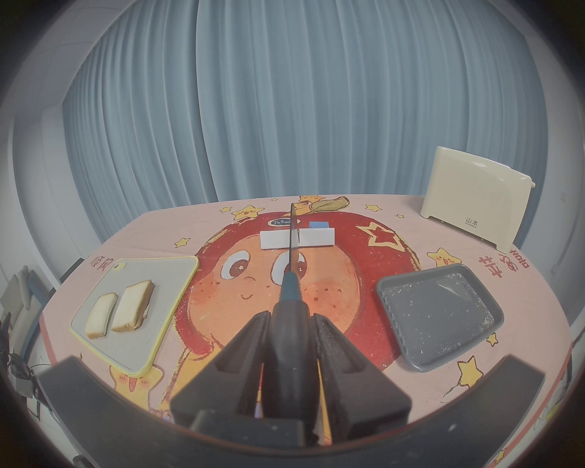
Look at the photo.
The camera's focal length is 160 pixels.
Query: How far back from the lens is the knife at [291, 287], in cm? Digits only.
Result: 8.8
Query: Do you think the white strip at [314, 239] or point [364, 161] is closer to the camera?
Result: white strip at [314, 239]
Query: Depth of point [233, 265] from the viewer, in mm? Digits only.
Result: 224
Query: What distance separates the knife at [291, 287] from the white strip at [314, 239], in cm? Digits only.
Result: 15.7
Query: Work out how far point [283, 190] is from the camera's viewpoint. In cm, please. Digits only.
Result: 92.4
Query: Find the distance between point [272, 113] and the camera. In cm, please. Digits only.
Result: 68.2
